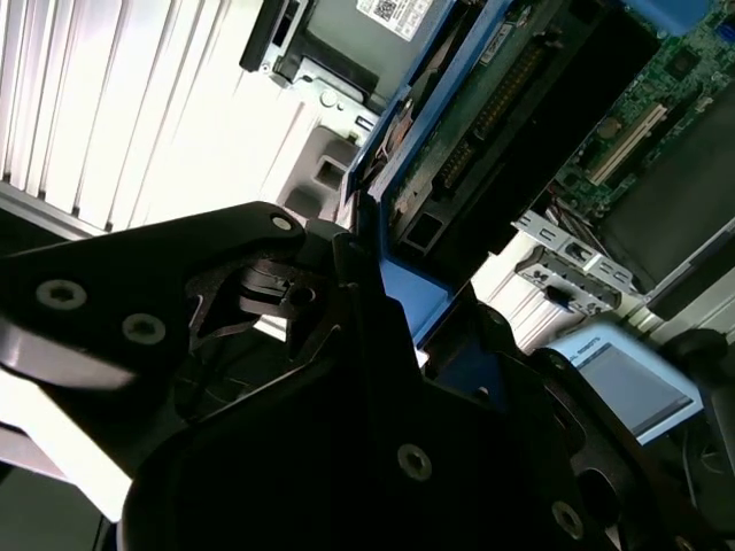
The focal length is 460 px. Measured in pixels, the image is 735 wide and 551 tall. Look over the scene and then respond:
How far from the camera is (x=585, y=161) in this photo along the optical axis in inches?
17.29

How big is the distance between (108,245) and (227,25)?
16.23 inches

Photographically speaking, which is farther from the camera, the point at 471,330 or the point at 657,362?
the point at 657,362

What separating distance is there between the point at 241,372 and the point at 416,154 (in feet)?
5.577

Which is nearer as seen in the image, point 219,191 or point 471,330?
point 471,330

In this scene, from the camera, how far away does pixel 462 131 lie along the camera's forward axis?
0.403ft

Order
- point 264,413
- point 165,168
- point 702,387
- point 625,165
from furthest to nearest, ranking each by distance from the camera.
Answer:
point 702,387, point 165,168, point 625,165, point 264,413

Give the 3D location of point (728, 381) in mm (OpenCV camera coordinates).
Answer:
(430, 129, 533)

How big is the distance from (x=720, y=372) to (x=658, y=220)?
0.291 m

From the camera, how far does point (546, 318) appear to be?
1.858 ft

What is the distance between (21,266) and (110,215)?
52.6cm

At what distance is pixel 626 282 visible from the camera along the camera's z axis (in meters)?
0.333

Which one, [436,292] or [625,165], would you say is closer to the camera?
[436,292]

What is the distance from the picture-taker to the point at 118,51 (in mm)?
433

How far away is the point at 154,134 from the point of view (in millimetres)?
475

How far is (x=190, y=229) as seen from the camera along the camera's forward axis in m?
0.092

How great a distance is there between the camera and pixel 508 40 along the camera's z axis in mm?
118

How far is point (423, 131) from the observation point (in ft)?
0.479

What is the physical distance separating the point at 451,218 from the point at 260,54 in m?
0.202

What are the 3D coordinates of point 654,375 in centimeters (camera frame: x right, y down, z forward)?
(36.2, 12.9, 56.6)

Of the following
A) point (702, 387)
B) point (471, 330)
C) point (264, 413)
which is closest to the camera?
point (264, 413)

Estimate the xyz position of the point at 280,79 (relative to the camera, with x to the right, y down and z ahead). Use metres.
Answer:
(-0.052, -0.118, 0.276)
